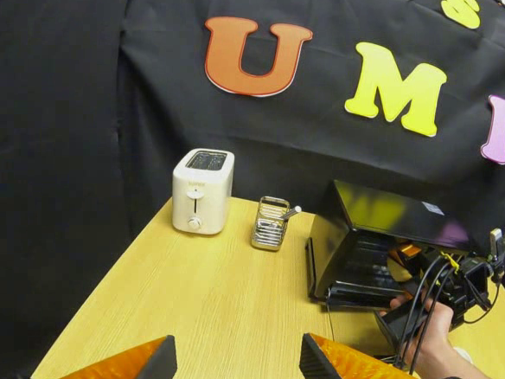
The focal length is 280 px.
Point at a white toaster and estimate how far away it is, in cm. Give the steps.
Position in the image: (204, 169)
Edge pixels: (173, 188), (230, 193)
Span in pixels = sqrt((230 - 173)**2 + (193 - 188)**2) = 57 px
Real span ~ 11.9 cm
Distance = focal length * real span / span in pixels = 280 * 11.9 / 57 = 58.5 cm
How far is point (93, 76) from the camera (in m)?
0.56
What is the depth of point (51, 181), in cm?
59.1
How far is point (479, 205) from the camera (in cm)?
79.9
